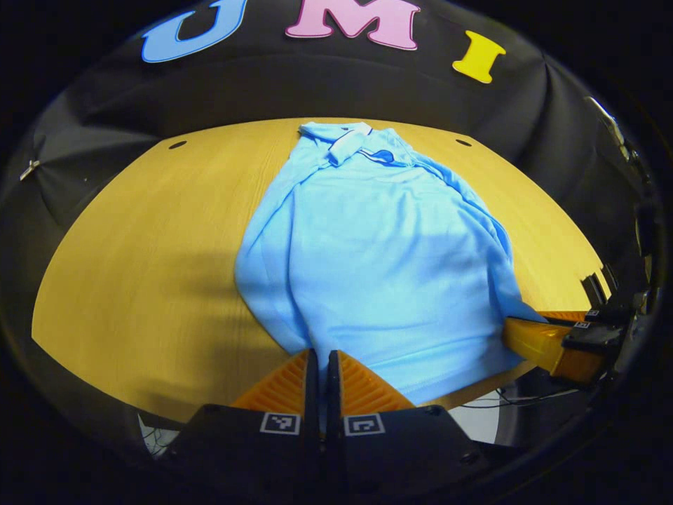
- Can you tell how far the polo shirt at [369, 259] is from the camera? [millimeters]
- Roughly 192mm from the viewpoint.
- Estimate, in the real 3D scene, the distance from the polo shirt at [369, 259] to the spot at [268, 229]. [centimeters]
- Somewhere around 10.1cm.
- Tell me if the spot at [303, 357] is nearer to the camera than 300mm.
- Yes.
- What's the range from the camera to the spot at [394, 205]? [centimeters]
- About 24.7cm from the camera.
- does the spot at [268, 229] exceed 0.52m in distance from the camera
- No.
